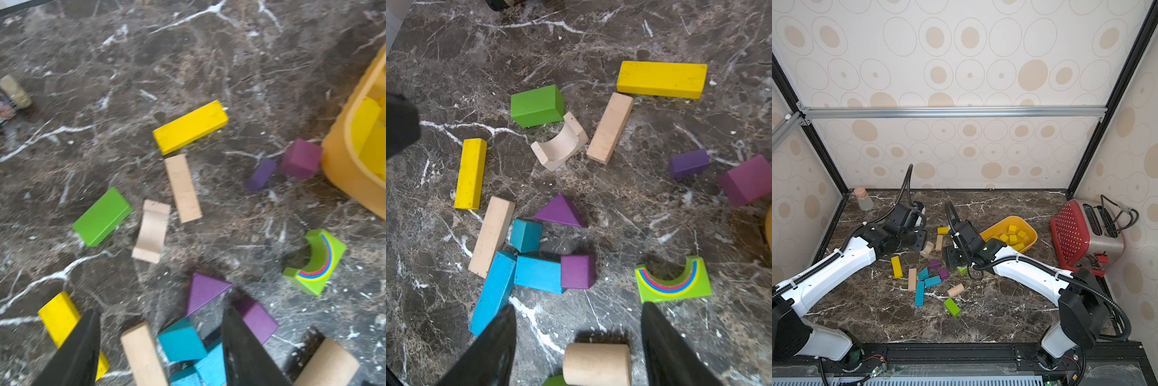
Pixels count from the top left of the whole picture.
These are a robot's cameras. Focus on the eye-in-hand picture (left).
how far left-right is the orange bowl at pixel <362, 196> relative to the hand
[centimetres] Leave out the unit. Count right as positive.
+21.9
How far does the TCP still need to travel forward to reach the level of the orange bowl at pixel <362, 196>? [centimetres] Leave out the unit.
16.0
